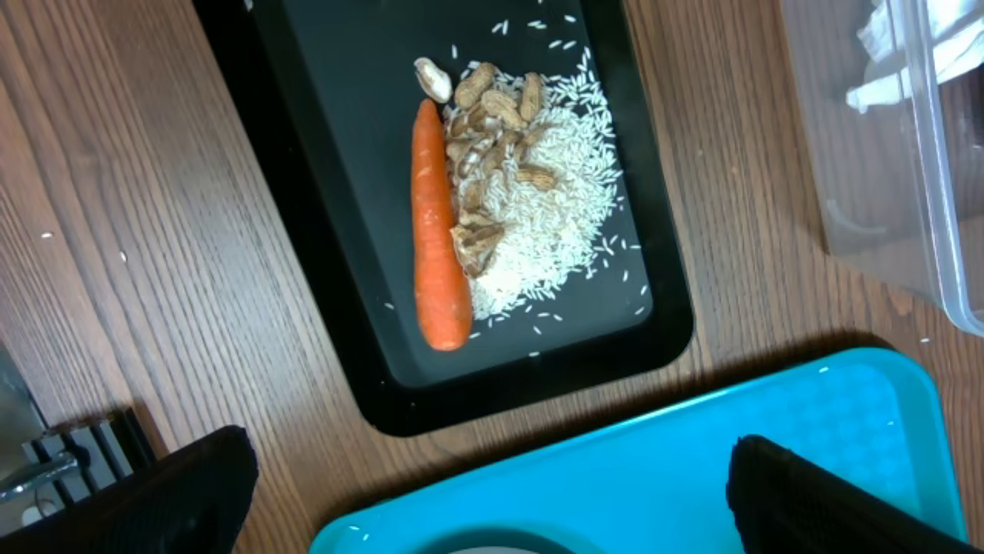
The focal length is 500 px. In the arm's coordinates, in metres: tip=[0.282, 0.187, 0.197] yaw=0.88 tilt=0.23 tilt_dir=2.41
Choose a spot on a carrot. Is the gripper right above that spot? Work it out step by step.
Carrot: pixel (442, 293)
Where the gripper would land: (489, 267)
Gap right in the picture ≈ -0.026 m
Gap up in the picture ≈ -0.015 m
Picture right, in the arm's axes = (cos(yaw), sin(yaw)) = (cos(0.88), sin(0.88)) = (0.637, 0.771)
Picture up, in the arm's axes = (-sin(yaw), cos(yaw)) = (-0.771, 0.637)
Move = gap right × picture right + gap up × picture up = -0.026 × (0.637, 0.771) + (-0.015) × (-0.771, 0.637) = (-0.005, -0.030) m
Goal = tip + move = (0.282, 0.187) + (-0.005, -0.030) = (0.277, 0.157) m
Distance to move = √((-0.005)² + (-0.030)²) = 0.030 m
Lined up (within 0.02 m)? 0.030 ≥ 0.02, so no
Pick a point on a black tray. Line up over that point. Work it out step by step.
Black tray: pixel (295, 46)
Where the gripper would land: (489, 267)
Gap right in the picture ≈ -0.106 m
Gap up in the picture ≈ 0.114 m
Picture right, in the arm's axes = (cos(yaw), sin(yaw)) = (cos(0.88), sin(0.88)) = (0.637, 0.771)
Picture up, in the arm's axes = (-sin(yaw), cos(yaw)) = (-0.771, 0.637)
Move = gap right × picture right + gap up × picture up = -0.106 × (0.637, 0.771) + 0.114 × (-0.771, 0.637) = (-0.155, -0.009) m
Goal = tip + move = (0.282, 0.187) + (-0.155, -0.009) = (0.127, 0.178) m
Distance to move = √((-0.155)² + (-0.009)²) = 0.155 m
Lined up before moving (within 0.02 m)? 0.155 ≥ 0.02, so no
